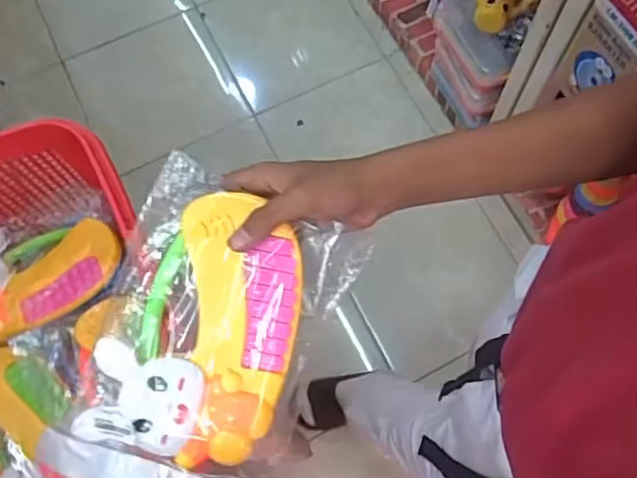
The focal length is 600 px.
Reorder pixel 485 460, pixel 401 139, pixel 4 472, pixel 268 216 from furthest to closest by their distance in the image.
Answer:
pixel 401 139, pixel 4 472, pixel 485 460, pixel 268 216

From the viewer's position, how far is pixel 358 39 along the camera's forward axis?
1.588 m

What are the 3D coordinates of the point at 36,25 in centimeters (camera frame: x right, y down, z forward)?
(-76.3, -58.2, 167.7)

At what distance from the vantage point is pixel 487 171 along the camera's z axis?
43.1cm

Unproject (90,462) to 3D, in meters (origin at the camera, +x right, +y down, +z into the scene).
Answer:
(-0.150, 0.148, 0.413)

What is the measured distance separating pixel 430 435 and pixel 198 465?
1.286 ft

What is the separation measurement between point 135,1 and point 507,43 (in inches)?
42.16

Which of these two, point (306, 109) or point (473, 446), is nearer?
point (473, 446)

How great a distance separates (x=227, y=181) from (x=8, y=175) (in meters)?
0.337

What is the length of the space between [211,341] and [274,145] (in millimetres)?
1162

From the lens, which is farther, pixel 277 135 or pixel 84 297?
pixel 277 135

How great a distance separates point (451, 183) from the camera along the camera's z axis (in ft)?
1.431

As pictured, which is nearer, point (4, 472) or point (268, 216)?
point (268, 216)

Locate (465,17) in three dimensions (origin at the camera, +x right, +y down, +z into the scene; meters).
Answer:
(0.322, -0.479, 1.268)

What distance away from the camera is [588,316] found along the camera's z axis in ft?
1.027

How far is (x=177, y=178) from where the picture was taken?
42.3 centimetres

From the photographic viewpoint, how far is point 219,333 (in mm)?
416

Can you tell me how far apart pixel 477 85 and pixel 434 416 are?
78.9 cm

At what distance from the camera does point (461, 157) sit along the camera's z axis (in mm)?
425

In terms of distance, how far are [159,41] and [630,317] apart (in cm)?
157.4

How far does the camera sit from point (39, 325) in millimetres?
655

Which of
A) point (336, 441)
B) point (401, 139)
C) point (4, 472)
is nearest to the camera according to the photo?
point (4, 472)

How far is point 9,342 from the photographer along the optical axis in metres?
0.653
